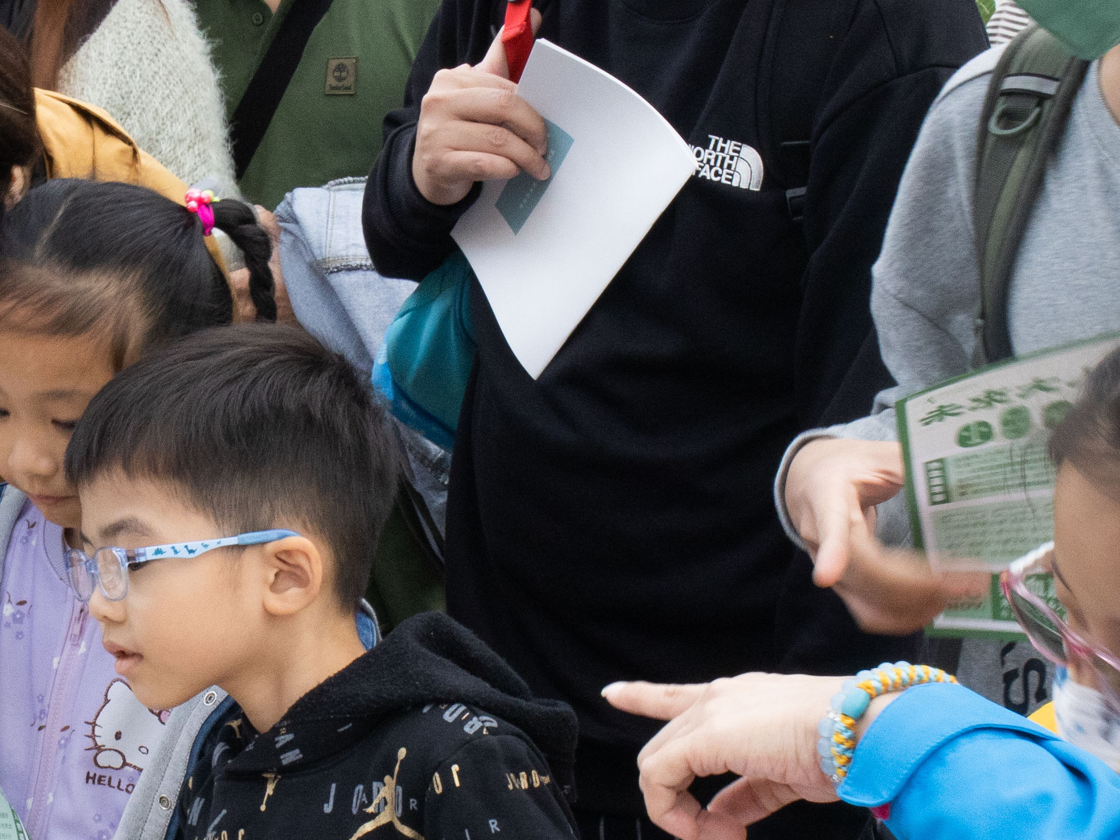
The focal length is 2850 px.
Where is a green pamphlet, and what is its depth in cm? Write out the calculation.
Location: (988, 468)
Edge pixels: (938, 629), (1025, 359)
Size in the image = √((1025 - 938)² + (629 - 359)²) = 284 px
True size ≈ 14.5 cm
Depth = focal length · true size / size in the image = 2850 · 14.5 / 284 = 145.5 cm
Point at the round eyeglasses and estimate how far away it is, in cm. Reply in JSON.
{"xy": [1105, 665], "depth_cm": 133.3}
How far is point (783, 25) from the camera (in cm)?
189.5
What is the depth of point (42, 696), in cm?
206.7
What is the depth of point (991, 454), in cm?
145.0
